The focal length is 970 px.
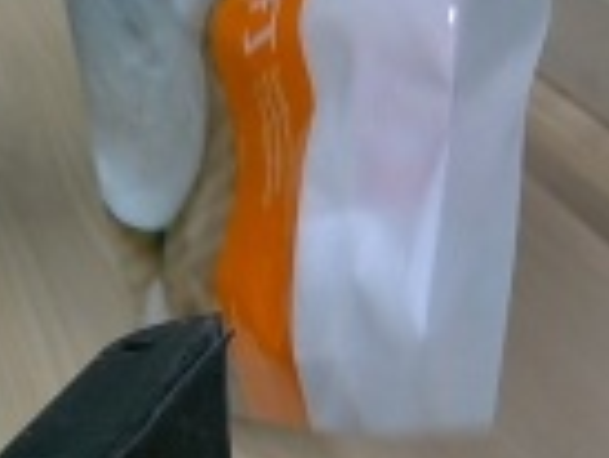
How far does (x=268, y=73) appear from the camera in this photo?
163mm

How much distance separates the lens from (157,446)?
0.080 m

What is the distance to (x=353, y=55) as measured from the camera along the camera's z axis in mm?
144

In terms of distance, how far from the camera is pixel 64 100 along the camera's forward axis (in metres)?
0.405

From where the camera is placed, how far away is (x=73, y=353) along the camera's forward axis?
285 millimetres

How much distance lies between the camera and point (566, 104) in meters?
0.306

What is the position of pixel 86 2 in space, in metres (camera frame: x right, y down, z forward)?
(-0.045, -0.048, 0.221)

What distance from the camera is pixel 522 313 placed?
244mm

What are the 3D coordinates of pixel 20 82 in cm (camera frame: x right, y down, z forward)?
(-11.5, -5.9, 42.7)

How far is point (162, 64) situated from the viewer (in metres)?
0.218

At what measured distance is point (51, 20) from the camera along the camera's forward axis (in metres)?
0.469
